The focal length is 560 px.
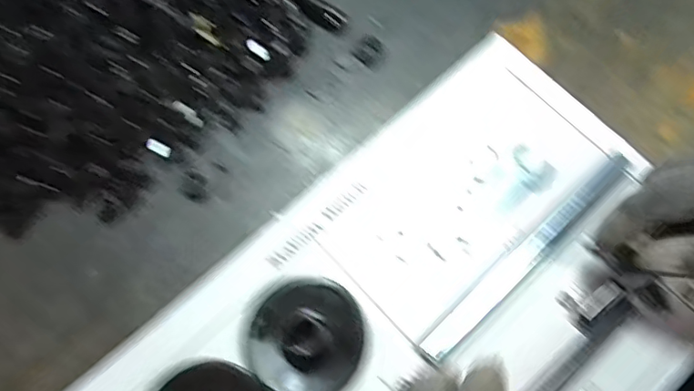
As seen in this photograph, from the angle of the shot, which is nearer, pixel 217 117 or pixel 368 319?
pixel 368 319

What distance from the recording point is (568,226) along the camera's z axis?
0.350 meters

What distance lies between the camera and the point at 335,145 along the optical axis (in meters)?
0.376

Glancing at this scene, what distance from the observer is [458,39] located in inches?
15.82

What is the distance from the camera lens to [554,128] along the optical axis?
37.2 cm

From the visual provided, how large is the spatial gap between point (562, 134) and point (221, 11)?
0.239 m

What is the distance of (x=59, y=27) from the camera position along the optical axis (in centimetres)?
33.1

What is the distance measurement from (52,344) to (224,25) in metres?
0.225

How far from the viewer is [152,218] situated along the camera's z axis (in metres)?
0.361

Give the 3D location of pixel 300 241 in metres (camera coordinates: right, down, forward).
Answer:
(-0.029, 0.028, 0.350)

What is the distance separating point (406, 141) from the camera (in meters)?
0.374

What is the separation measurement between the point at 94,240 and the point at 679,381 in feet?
1.181

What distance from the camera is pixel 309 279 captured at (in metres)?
0.339

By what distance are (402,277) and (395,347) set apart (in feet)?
0.140

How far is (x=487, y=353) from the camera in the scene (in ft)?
1.064

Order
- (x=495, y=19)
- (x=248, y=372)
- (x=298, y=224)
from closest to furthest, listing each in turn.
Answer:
(x=248, y=372) < (x=298, y=224) < (x=495, y=19)

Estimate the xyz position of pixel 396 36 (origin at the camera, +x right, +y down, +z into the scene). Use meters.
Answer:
(0.035, -0.113, 0.402)

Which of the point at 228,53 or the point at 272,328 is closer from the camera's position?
the point at 272,328

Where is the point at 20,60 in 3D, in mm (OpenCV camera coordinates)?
(-189, -78, 329)

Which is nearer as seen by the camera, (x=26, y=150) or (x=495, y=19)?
(x=26, y=150)

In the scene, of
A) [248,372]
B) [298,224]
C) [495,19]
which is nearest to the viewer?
[248,372]

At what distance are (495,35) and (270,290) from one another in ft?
0.771

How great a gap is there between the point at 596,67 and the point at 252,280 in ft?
0.898
